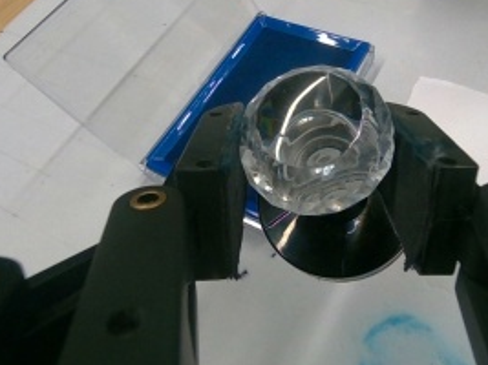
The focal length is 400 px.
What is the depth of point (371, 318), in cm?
18.4
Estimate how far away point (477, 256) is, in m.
0.08
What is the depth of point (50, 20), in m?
0.18
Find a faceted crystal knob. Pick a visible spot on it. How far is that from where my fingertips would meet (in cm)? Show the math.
Where the fingertips would meet: pixel (308, 145), depth ≈ 10.8 cm
Faceted crystal knob: pixel (315, 148), depth ≈ 9.6 cm
Forward = object depth - fingertip depth = 9.6 - 10.8 = -1.2 cm
Right of the fingertips ≈ 0.1 cm
Down from the fingertips ≈ 0.1 cm
Distance = sqrt(forward^2 + right^2 + down^2) = sqrt((-1.2)^2 + 0.1^2 + 0.1^2) = 1.2 cm
